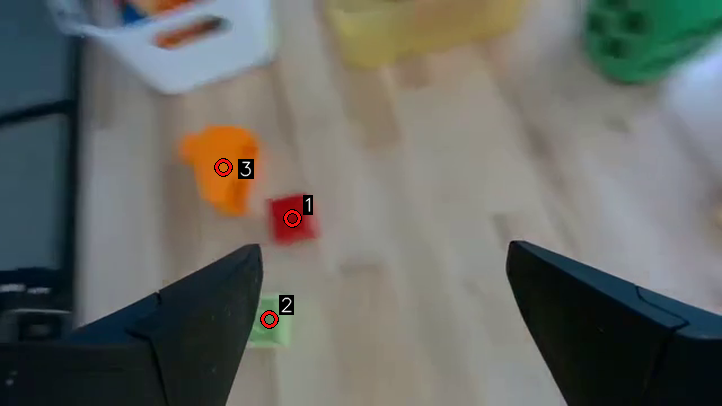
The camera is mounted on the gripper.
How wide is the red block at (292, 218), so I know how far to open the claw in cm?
3 cm

